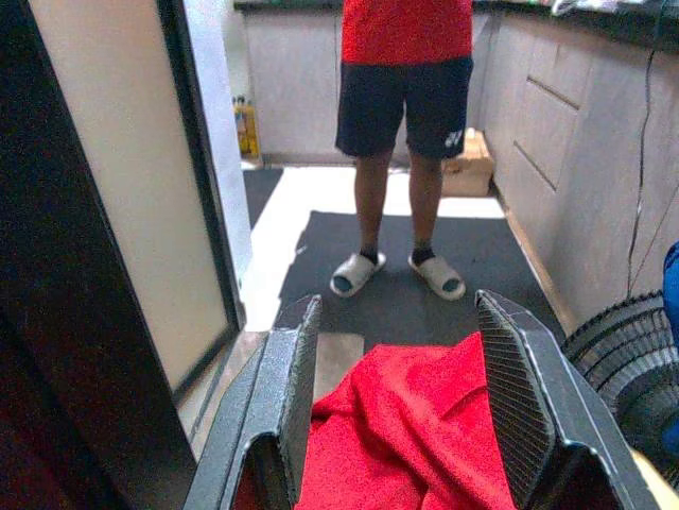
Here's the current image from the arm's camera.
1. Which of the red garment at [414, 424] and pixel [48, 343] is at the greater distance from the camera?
red garment at [414, 424]
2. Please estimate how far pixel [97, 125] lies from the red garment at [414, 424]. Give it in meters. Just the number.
0.673
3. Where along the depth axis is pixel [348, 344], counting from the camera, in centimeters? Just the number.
113.3
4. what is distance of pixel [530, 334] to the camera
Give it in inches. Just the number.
3.2
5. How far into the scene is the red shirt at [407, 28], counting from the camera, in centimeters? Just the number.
99.0
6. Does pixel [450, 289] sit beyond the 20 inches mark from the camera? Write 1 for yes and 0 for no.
1
